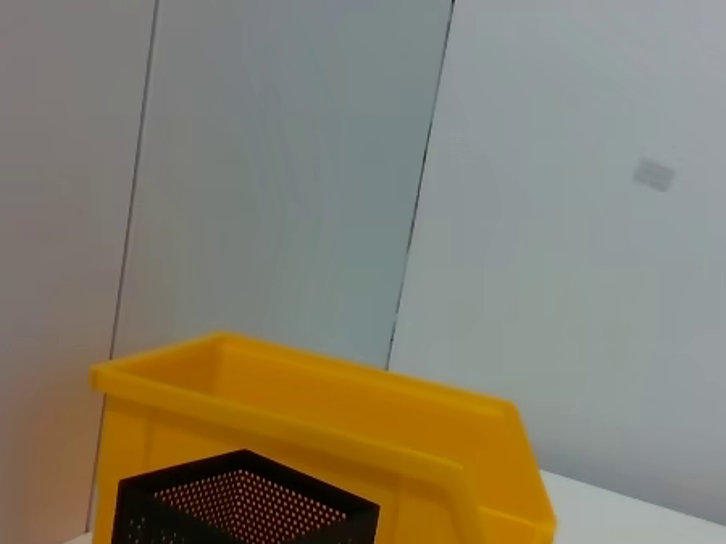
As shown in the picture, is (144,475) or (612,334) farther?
(612,334)

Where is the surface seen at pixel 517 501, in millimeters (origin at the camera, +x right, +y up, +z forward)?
(85, -126, 540)

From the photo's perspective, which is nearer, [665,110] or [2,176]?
[2,176]

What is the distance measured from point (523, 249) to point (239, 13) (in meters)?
0.39

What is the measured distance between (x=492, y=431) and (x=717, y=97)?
434mm

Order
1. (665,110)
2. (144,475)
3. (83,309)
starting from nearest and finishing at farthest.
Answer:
(144,475) < (83,309) < (665,110)

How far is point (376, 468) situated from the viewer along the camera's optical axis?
1.390ft

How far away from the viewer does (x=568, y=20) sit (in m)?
0.86

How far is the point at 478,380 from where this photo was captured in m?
0.92

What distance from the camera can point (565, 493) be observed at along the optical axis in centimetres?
80.1

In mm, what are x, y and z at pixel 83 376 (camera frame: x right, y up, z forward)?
(-154, -58, 536)

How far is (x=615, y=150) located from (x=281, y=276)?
1.088ft

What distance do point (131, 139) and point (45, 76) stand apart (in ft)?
0.24

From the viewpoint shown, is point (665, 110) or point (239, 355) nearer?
point (239, 355)

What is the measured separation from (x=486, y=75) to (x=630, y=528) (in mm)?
408

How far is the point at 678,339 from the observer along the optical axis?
0.86m

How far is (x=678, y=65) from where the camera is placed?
840 millimetres

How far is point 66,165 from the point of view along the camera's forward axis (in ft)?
1.60

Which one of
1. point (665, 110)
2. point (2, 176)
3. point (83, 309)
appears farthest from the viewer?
point (665, 110)

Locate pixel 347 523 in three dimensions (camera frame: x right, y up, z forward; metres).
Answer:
(-0.006, -0.092, 0.357)

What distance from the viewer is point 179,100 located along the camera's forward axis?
563 mm

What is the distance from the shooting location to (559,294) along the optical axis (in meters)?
0.89

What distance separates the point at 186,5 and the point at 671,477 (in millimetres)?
584
